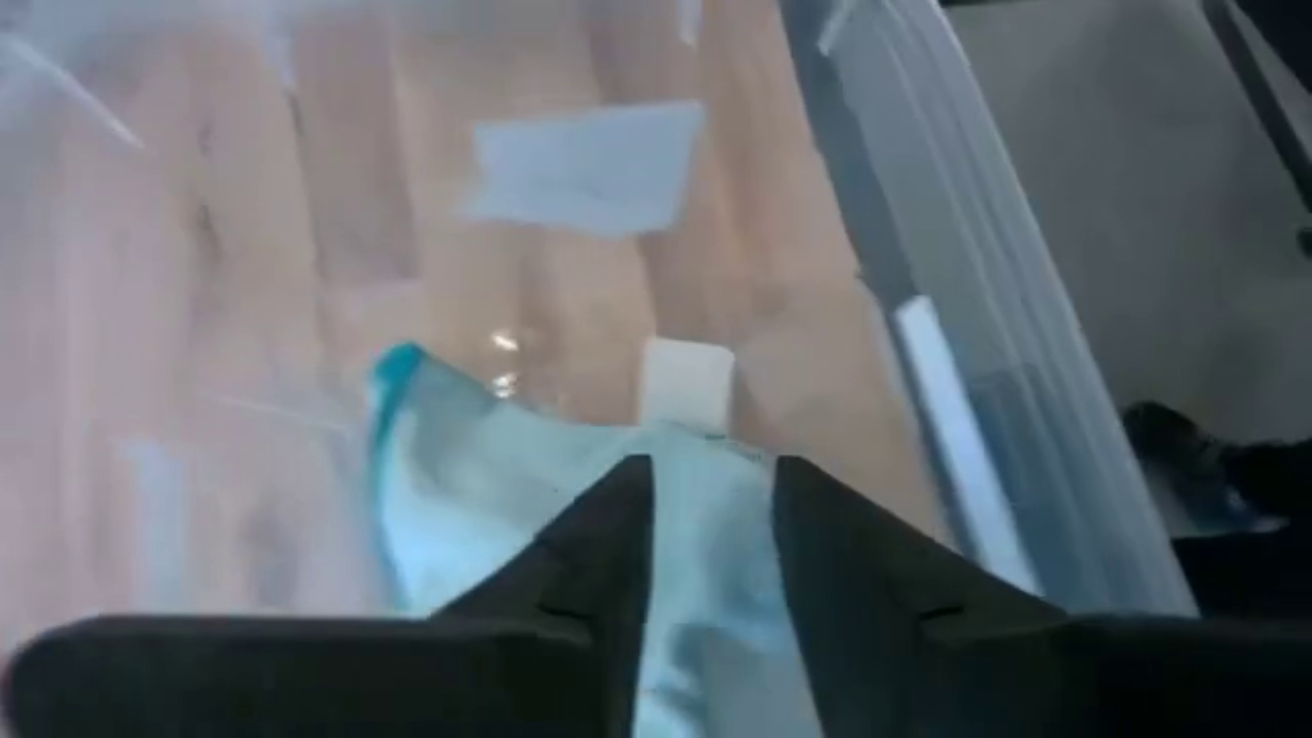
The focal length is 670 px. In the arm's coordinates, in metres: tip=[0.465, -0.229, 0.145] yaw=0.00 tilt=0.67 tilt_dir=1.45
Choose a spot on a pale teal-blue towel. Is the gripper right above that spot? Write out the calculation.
Pale teal-blue towel: pixel (468, 495)
Spot straight below the gripper: (650, 549)
Gap right in the image ≈ -0.065 m
Gap up in the image ≈ 0.016 m
Image right, in the arm's axes = (cos(yaw), sin(yaw)) = (cos(0.00), sin(0.00)) = (1.000, 0.000)
Image up, in the arm's axes = (-sin(yaw), cos(yaw)) = (0.000, 1.000)
Move = gap right × image right + gap up × image up = -0.065 × (1.000, 0.000) + 0.016 × (0.000, 1.000) = (-0.065, 0.016) m
Target = tip + move = (0.465, -0.229) + (-0.065, 0.016) = (0.400, -0.213) m
Distance to move = √((-0.065)² + 0.016²) = 0.067 m
Lined up (within 0.02 m)? 0.067 ≥ 0.02, so no
